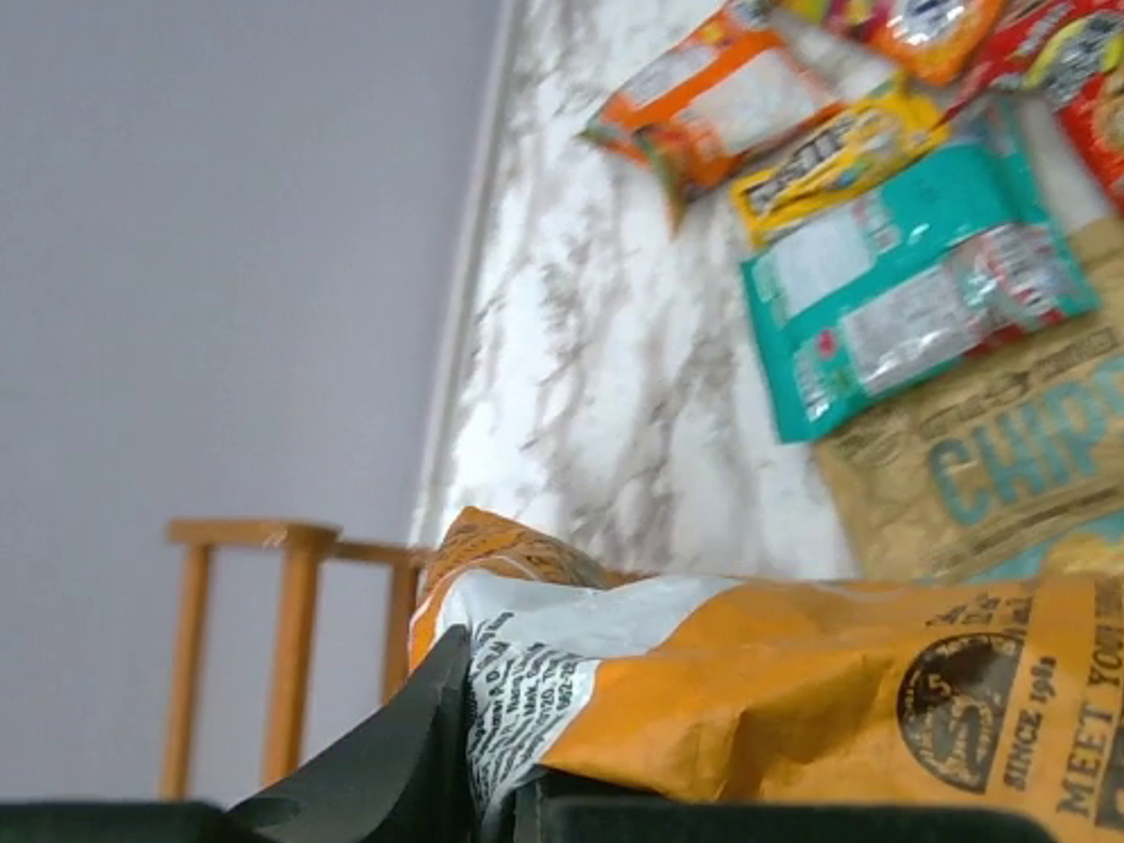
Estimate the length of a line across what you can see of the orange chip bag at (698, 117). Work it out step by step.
True size ≈ 11.5 cm
Edge pixels: (641, 161), (789, 49)
Size in the image = √((789 - 641)² + (161 - 49)²) = 186 px
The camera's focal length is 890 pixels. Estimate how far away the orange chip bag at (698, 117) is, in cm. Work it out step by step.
Distance from the camera = focal length · true size / size in the image = 890 · 11.5 / 186 = 55.0 cm
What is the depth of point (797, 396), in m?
0.524
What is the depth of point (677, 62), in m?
0.591
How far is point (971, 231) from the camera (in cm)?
46.1
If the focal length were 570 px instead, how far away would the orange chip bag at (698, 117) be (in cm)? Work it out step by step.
Distance from the camera = focal length · true size / size in the image = 570 · 11.5 / 186 = 35.2 cm
